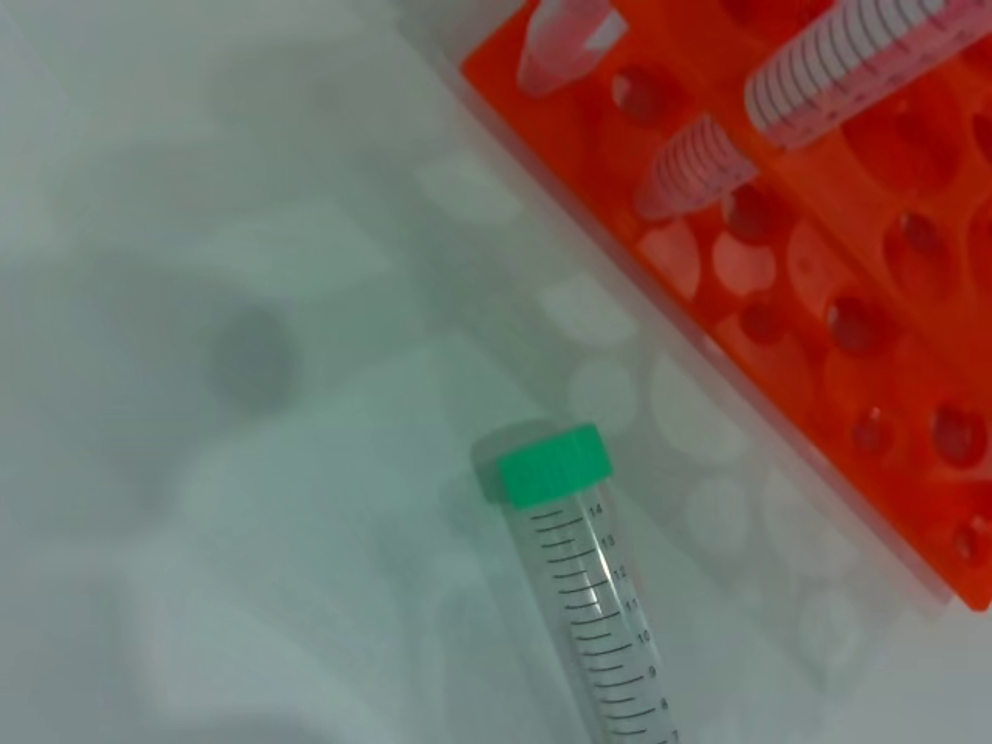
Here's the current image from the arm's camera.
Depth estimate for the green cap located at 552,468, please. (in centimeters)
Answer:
17.8 centimeters.
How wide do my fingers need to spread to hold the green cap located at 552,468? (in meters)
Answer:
0.012 meters.
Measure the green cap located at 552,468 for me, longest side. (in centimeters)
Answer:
2.1 centimeters.
